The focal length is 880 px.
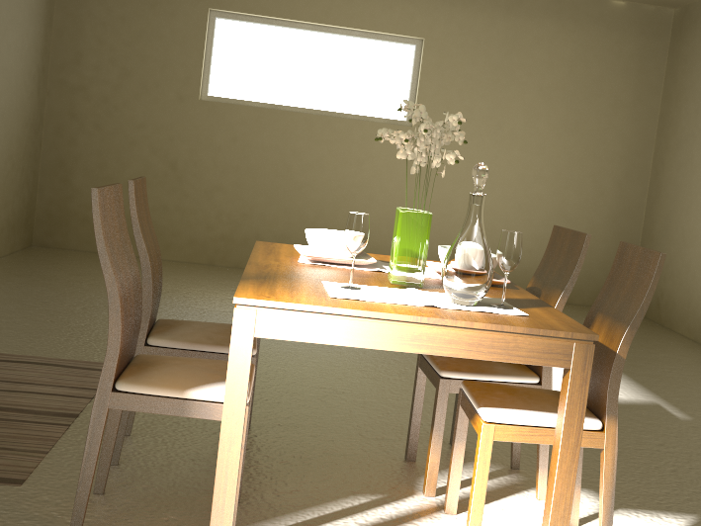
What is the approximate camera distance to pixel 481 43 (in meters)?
8.24

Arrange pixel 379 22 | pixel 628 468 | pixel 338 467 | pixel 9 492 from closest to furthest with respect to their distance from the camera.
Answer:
pixel 9 492 → pixel 338 467 → pixel 628 468 → pixel 379 22

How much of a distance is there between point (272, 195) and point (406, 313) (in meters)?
6.05

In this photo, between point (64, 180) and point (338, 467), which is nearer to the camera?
point (338, 467)

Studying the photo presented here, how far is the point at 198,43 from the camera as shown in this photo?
26.5ft

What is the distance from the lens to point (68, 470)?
10.2ft

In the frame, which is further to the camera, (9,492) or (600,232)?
(600,232)

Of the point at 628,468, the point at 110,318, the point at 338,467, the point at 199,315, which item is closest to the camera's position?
the point at 110,318

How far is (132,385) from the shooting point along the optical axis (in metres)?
2.56

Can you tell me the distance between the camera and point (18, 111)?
7318 millimetres

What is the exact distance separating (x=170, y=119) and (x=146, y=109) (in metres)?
0.23

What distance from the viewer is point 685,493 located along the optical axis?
11.7 feet

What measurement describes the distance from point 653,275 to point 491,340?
2.09 ft

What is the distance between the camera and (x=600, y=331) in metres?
2.87

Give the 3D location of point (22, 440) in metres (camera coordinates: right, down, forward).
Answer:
(-1.21, 0.65, 3.32)

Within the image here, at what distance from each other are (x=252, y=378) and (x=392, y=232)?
573 centimetres

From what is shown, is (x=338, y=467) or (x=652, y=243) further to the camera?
(x=652, y=243)

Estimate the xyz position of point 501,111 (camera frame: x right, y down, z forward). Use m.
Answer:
(1.46, -1.46, 8.34)

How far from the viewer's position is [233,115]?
8.19 metres

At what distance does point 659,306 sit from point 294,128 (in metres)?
3.78

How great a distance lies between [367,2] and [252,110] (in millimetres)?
1477

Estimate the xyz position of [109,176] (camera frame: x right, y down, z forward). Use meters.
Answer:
(-2.23, -0.80, 8.19)

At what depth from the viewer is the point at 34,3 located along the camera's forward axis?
737cm
